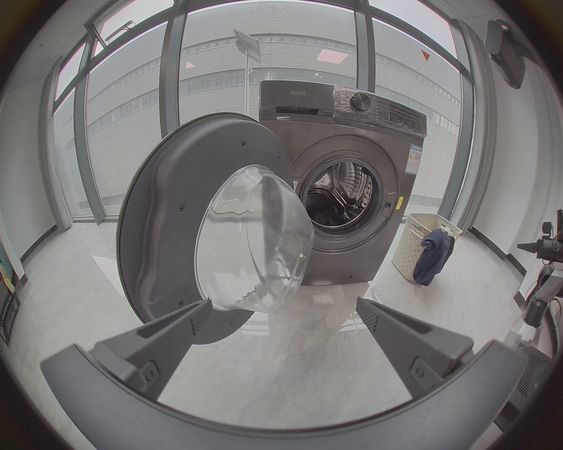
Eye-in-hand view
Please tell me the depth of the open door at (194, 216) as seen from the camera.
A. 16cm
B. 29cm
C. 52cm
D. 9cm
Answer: A.
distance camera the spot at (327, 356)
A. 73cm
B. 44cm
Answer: B.
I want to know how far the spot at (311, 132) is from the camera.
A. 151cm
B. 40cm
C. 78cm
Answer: B.
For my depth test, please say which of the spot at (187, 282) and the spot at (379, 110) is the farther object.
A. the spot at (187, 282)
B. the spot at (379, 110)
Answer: B.
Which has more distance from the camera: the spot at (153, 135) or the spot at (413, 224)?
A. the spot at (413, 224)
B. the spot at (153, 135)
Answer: B.
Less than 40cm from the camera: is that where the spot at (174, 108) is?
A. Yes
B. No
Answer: B.
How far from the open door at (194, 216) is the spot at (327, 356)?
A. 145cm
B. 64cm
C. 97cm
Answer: B.
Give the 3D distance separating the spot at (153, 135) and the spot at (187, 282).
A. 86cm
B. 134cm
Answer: B.
